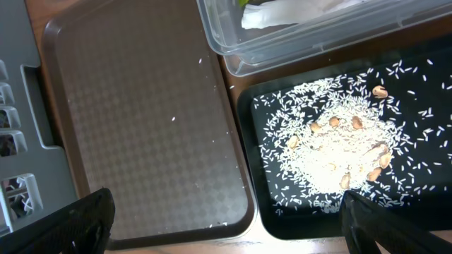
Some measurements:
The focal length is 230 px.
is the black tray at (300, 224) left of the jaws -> no
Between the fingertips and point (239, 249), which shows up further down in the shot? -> Point (239, 249) is further down in the shot.
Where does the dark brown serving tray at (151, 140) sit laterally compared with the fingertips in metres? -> It's 0.114 m to the left.
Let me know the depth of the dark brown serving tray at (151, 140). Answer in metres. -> It's about 0.354 m away.
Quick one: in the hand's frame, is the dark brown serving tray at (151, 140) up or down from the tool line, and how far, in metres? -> It's 0.097 m down.
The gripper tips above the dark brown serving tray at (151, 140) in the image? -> No.
